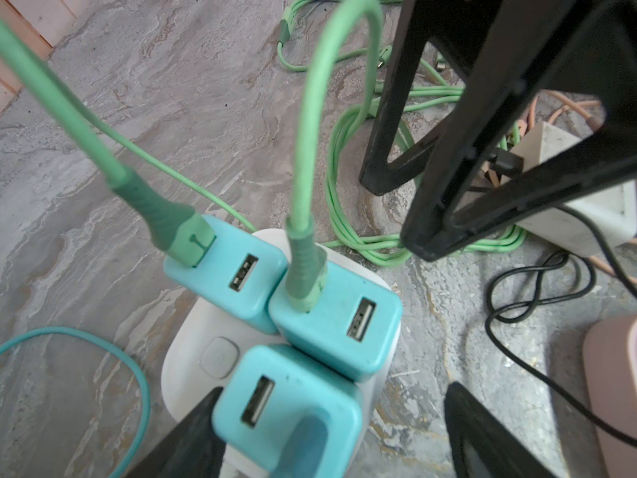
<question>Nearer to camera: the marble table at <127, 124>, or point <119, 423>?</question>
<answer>Point <119, 423>.</answer>
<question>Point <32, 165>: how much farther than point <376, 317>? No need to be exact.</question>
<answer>About 14 cm.</answer>
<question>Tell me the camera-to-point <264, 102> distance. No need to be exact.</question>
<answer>About 23 cm.</answer>
